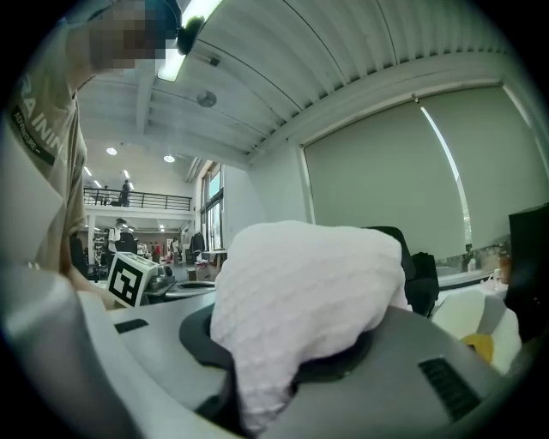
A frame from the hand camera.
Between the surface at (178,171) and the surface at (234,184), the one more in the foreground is the surface at (234,184).
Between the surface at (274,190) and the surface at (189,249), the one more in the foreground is the surface at (274,190).
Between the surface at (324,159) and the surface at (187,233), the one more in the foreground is the surface at (324,159).
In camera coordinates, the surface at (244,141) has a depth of 2.15 meters.
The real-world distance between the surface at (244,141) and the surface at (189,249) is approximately 6.15 meters.
